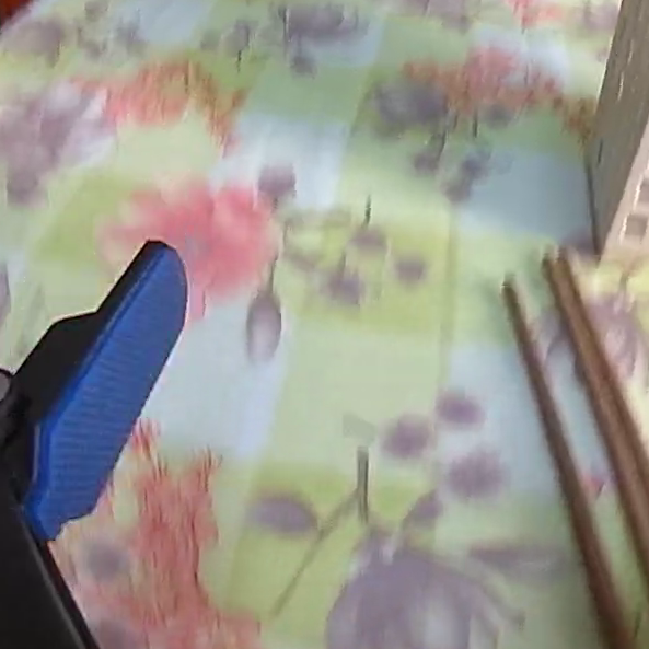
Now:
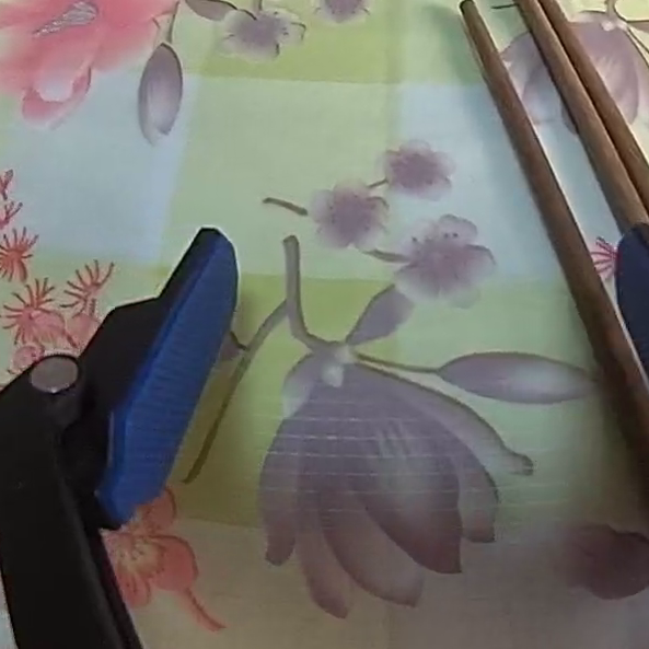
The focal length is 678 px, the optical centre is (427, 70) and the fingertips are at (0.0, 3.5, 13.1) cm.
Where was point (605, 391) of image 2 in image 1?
[584, 577]
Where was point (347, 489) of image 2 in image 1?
[390, 628]
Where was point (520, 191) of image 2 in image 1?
[536, 430]
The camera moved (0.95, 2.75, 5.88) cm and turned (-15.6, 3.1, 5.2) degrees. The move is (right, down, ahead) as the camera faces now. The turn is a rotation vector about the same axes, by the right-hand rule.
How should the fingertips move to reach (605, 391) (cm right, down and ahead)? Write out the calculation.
Match in image 1: (584, 577)
Lens distortion: too large to triangulate
Estimated depth: about 13.1 cm
Right of the camera: about 3.9 cm
Down from the camera: about 6.9 cm
From the fingertips = (right, down, depth) - fingertips = (3.9, 6.9, 13.1) - (0.0, 3.5, 13.1) = (3.9, 3.4, 0.0) cm
If I closed now, would that point be between the fingertips? no
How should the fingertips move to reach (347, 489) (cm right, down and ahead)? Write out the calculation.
Match in image 1: (390, 628)
Lens distortion: too large to triangulate
Estimated depth: about 11.5 cm
Right of the camera: about -1.6 cm
Down from the camera: about 8.3 cm
From the fingertips = (right, down, depth) - fingertips = (-1.6, 8.3, 11.5) - (0.0, 3.5, 13.1) = (-1.6, 4.8, -1.6) cm
If I closed now, would that point be between the fingertips? no
